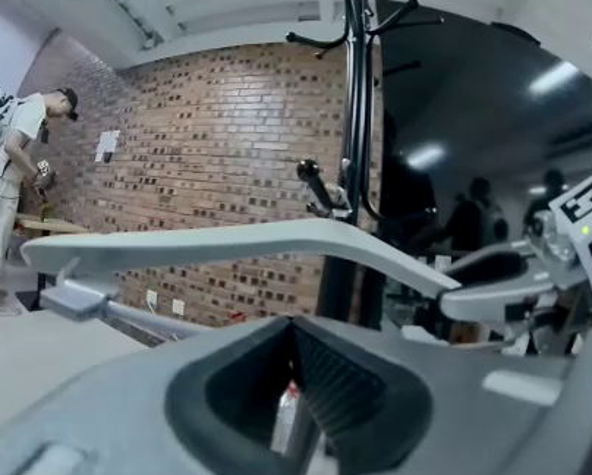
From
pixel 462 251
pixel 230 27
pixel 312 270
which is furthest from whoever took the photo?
pixel 230 27

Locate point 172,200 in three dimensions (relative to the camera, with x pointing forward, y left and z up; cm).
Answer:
(133.6, 83.4, 24.0)

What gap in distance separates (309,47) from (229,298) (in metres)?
1.790

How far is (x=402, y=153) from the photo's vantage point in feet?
1.333

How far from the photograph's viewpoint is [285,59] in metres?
1.261

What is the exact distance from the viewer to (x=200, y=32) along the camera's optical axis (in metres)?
1.384

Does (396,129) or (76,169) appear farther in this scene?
(76,169)

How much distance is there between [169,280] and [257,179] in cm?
88.3

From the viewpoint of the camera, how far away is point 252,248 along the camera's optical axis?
0.157m

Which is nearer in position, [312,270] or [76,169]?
[312,270]

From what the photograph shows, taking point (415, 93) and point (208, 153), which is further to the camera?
point (208, 153)

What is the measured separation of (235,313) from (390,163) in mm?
1176

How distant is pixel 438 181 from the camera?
39.6 centimetres

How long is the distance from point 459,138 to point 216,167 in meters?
1.282

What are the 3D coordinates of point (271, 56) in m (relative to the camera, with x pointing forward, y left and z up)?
(1.272, 0.156, 1.302)

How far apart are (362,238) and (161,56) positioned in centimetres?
238.8

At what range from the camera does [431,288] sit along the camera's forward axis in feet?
0.612

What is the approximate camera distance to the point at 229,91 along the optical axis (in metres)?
1.305

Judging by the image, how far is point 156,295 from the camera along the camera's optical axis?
132.8 centimetres

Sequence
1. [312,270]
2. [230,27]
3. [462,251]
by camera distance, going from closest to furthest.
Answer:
1. [462,251]
2. [312,270]
3. [230,27]

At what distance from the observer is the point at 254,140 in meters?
1.278

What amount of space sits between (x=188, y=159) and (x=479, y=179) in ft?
4.996

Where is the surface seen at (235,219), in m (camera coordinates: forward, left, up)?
(1.284, 0.364, 0.107)
